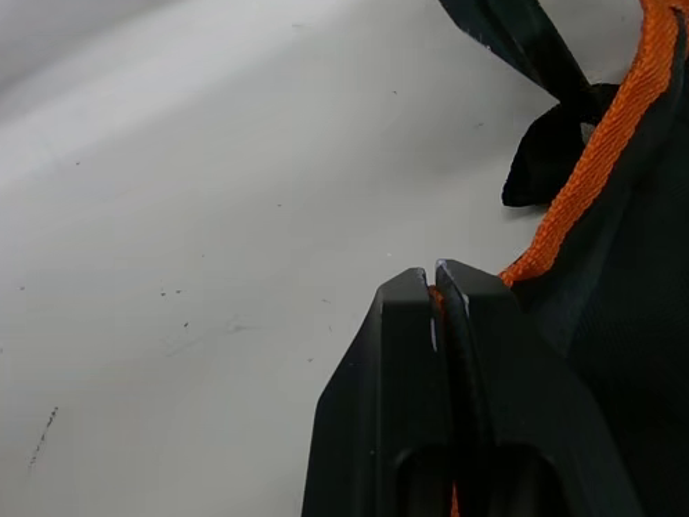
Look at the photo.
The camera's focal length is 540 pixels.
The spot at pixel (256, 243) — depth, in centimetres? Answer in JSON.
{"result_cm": 15.2}
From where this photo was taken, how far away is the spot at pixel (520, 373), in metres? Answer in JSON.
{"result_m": 0.063}
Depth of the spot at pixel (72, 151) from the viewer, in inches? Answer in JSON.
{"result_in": 7.2}
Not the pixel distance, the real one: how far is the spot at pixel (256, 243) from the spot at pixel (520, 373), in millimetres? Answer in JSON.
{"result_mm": 101}
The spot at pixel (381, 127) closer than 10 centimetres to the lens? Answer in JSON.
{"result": false}
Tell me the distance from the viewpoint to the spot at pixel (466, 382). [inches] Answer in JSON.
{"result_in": 2.6}
